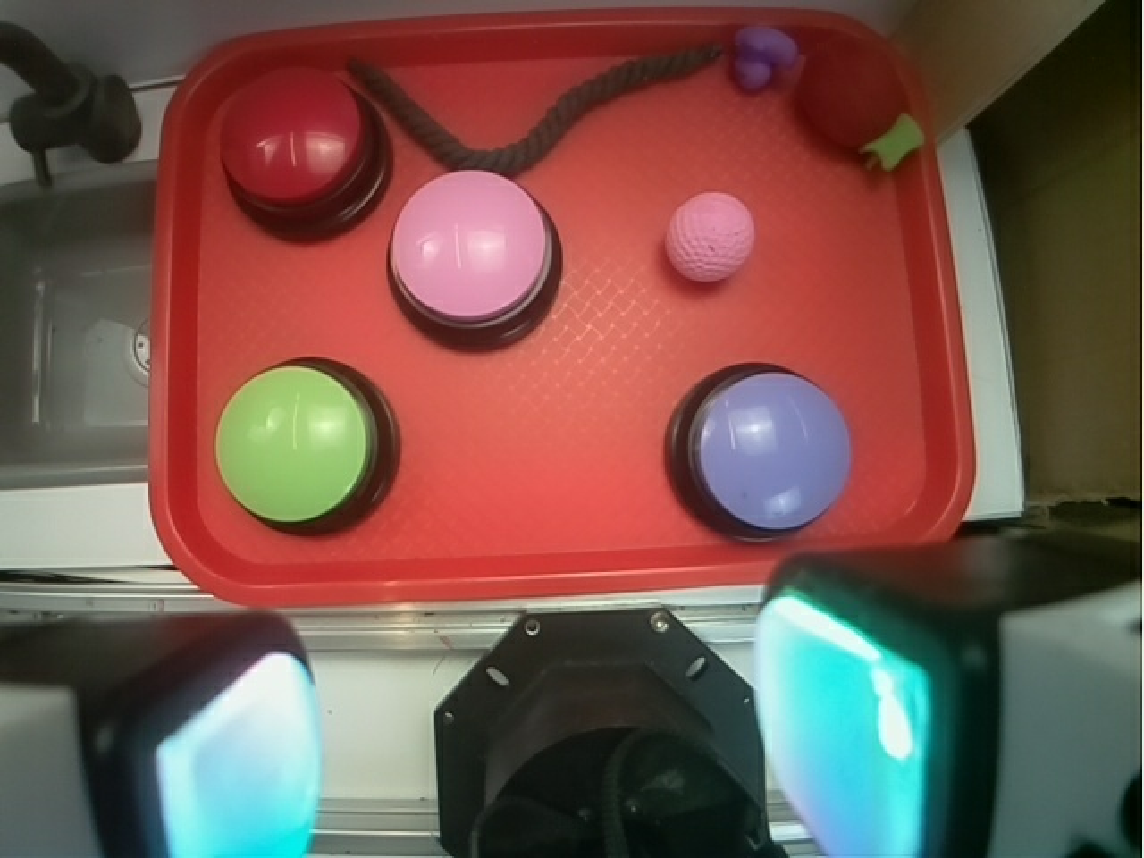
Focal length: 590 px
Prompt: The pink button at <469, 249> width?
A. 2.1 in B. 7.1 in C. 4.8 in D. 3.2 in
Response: D.

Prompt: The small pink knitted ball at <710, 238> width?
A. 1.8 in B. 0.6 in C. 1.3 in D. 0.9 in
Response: A.

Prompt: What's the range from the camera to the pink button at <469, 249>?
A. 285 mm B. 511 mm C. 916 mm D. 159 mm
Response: A.

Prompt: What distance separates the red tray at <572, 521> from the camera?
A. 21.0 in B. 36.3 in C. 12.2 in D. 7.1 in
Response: C.

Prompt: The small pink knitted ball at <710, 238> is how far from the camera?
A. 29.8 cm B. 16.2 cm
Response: A.

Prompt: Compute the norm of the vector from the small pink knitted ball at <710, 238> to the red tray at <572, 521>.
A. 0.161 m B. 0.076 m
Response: A.

